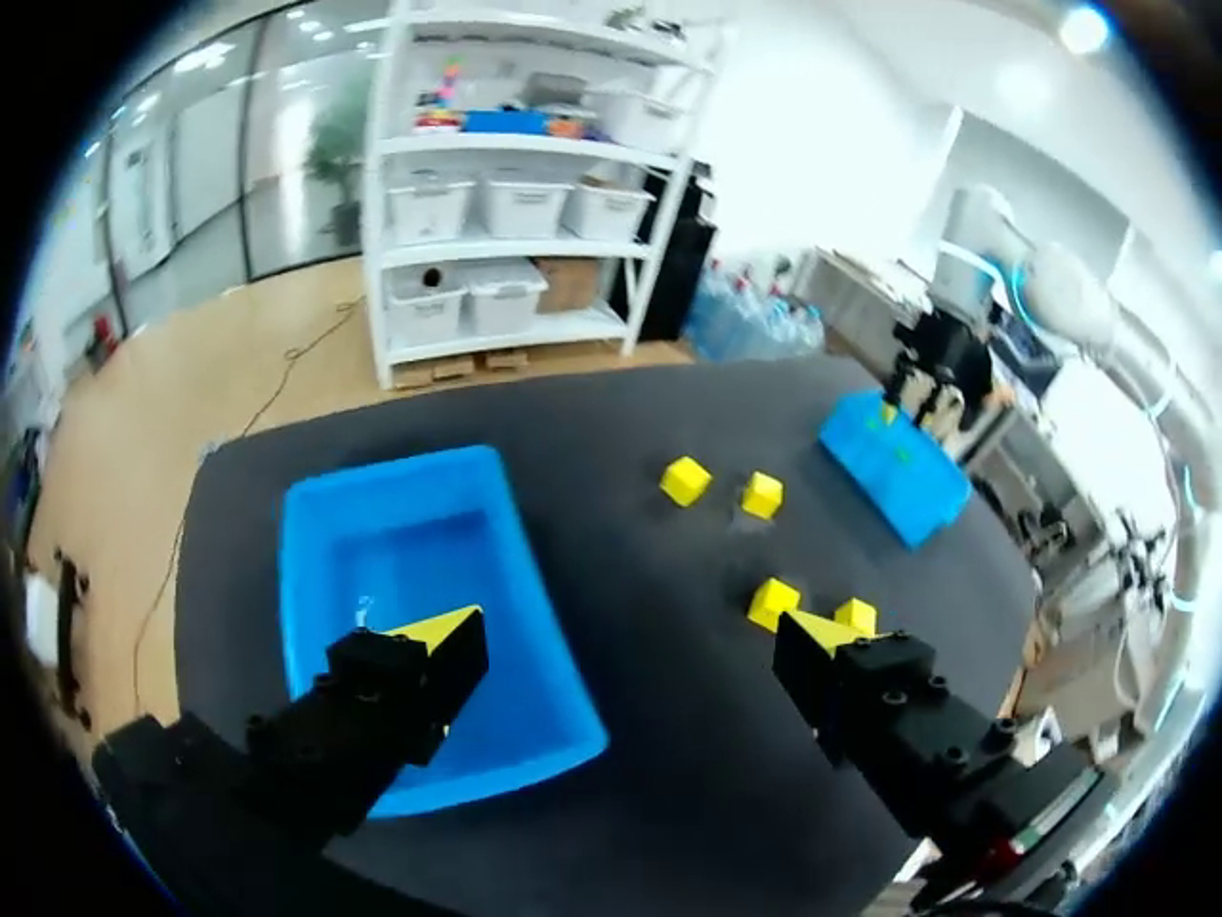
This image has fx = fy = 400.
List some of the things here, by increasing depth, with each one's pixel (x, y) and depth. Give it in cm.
yellow cube: [829, 635], 8.5 cm
blue plastic tray: [392, 545], 28.6 cm
yellow cube: [774, 598], 31.2 cm
yellow cube: [860, 616], 31.2 cm
yellow cube: [686, 480], 38.1 cm
yellow cube: [762, 497], 39.4 cm
small blue bin: [919, 490], 40.8 cm
white plastic storage box: [424, 205], 97.0 cm
white plastic storage box: [516, 203], 111.1 cm
white storage shelf: [476, 243], 113.7 cm
white plastic storage box: [419, 314], 122.9 cm
white plastic storage box: [594, 211], 125.5 cm
white plastic storage box: [505, 295], 135.2 cm
cardboard box: [571, 281], 160.6 cm
white storage shelf: [598, 321], 174.5 cm

